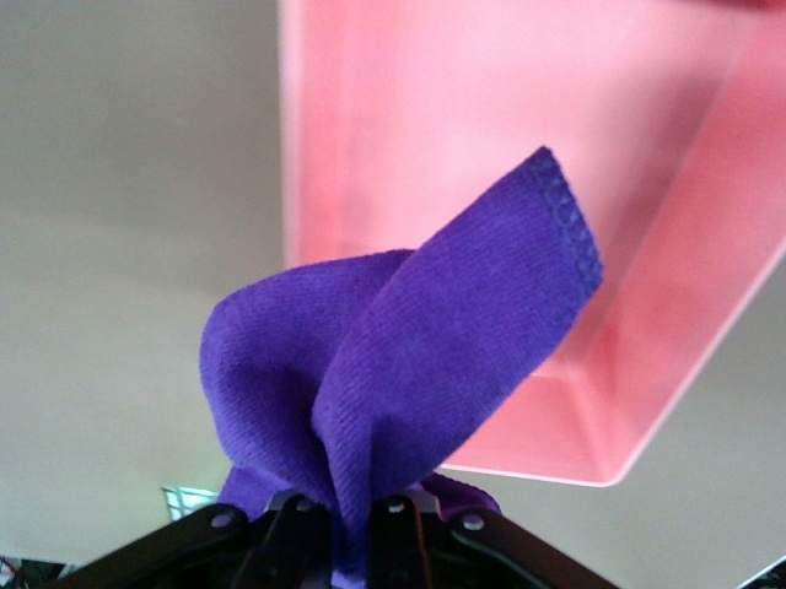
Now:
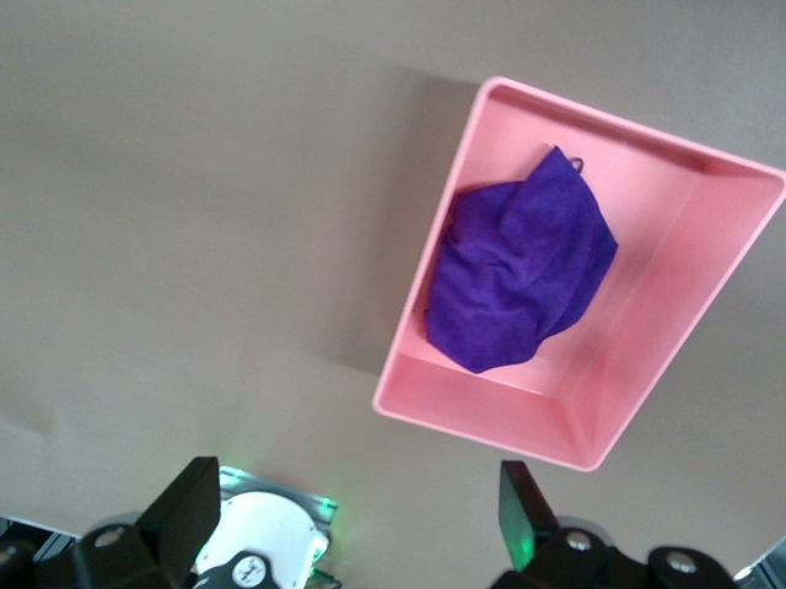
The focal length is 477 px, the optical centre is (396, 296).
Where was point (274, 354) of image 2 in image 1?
[188, 374]
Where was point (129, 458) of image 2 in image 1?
[77, 495]
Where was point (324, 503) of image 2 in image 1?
hidden
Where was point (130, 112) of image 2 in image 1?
out of view
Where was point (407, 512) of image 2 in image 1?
hidden
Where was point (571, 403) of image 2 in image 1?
[579, 386]
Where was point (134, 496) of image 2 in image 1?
[101, 527]
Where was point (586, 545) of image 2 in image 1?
on the gripper
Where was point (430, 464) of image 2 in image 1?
hidden
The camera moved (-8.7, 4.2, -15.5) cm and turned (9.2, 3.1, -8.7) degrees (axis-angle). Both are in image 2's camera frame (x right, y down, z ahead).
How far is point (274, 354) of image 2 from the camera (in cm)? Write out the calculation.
In image 1: (188, 374)
Lens distortion: small
With the camera's turn undone = (188, 374) rotated by (-9.2, -3.1, 8.7) degrees = (132, 421)
Shift in x = 132 − 274 = -142 px
Pixels from centre = 132 − 396 = -264 px
Depth = (focal length × move right − pixels from centre × move ahead) ÷ shift = (477 × (-8.7) − (-264) × (-15.5)) ÷ (-142) = (-4149.9 − 4092) ÷ (-142) = -8241.9 ÷ (-142) = 58.0 cm
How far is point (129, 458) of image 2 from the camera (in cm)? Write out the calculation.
In image 1: (77, 495)
Lens distortion: small
With the camera's turn undone = (77, 495) rotated by (-9.2, -3.1, 8.7) degrees = (-26, 542)
Shift in x = -26 − 129 = -155 px
Pixels from centre = -26 − 396 = -422 px
Depth = (focal length × move right − pixels from centre × move ahead) ÷ shift = (477 × (-8.7) − (-422) × (-15.5)) ÷ (-155) = (-4149.9 − 6541) ÷ (-155) = -10690.9 ÷ (-155) = 69.0 cm
